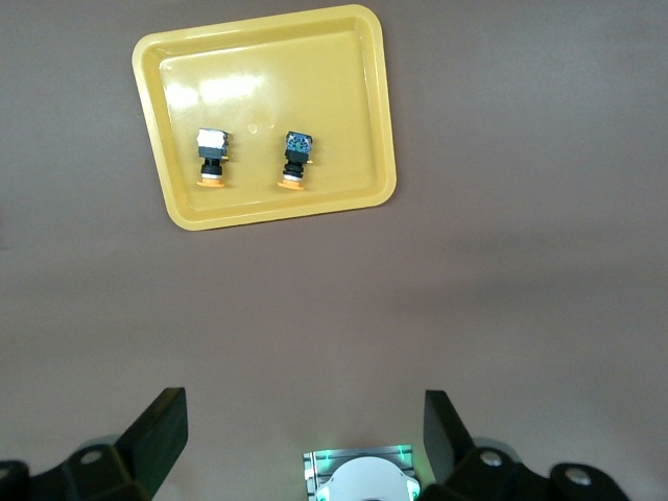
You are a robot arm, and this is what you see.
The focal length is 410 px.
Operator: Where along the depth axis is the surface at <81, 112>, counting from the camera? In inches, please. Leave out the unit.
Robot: 22.8
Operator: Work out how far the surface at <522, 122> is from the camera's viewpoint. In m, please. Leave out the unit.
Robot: 0.586
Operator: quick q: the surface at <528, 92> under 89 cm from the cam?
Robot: Yes.
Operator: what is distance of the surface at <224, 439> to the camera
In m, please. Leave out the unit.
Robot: 0.707
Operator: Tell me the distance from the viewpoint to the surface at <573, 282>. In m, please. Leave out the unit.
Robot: 0.644
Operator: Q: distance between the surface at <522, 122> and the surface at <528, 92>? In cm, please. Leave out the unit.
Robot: 4.2
